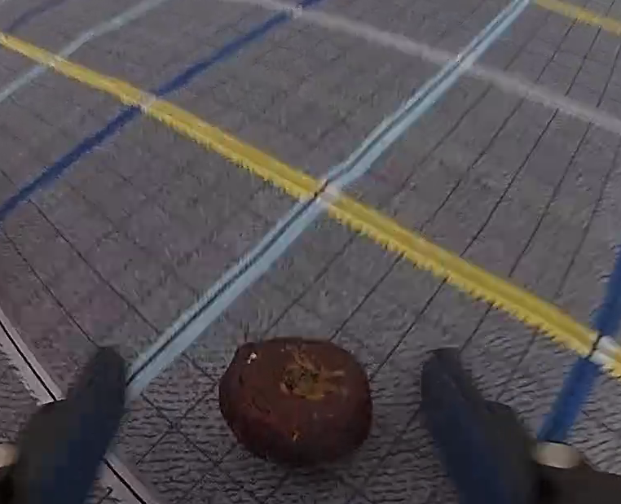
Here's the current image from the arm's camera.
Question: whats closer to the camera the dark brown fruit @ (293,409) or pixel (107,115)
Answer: The dark brown fruit @ (293,409), it seems.

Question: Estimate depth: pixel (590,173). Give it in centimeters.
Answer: Pixel (590,173) sits about 17 centimeters away.

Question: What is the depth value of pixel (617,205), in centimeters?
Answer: Depth: 16 centimeters.

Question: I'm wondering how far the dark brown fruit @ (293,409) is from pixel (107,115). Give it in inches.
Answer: I'd say 7 inches.

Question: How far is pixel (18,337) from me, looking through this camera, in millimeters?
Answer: Maybe 146 millimeters.

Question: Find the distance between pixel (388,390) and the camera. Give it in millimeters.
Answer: It's 130 millimeters away.

